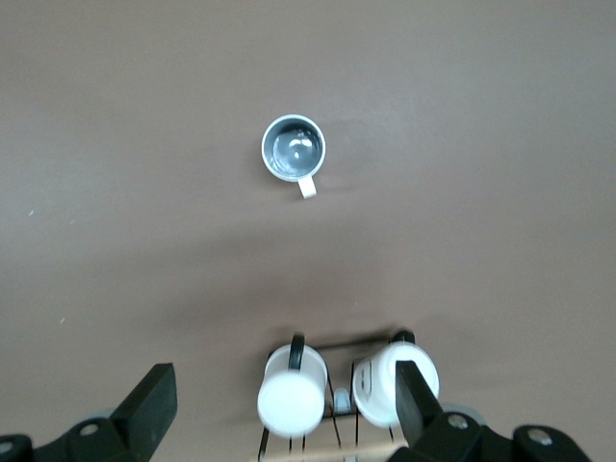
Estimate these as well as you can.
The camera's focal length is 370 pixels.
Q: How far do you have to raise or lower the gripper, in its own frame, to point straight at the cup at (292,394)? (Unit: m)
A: Go 0.180 m down.
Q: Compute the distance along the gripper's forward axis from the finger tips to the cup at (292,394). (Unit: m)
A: Around 0.288 m to go.
